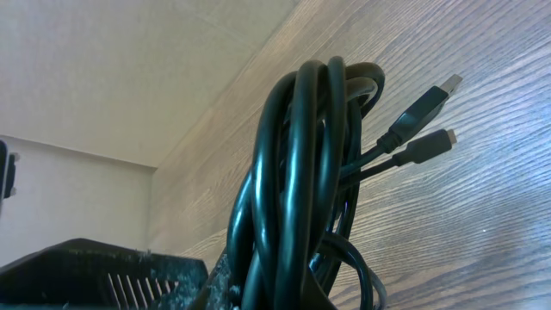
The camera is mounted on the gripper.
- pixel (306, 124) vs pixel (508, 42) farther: pixel (508, 42)
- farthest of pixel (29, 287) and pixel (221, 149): pixel (221, 149)
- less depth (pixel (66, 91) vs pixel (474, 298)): pixel (474, 298)
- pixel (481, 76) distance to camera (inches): 11.4
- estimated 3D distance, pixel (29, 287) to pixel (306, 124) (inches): 5.8
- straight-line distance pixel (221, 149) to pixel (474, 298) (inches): 22.4
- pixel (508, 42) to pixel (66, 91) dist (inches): 35.1
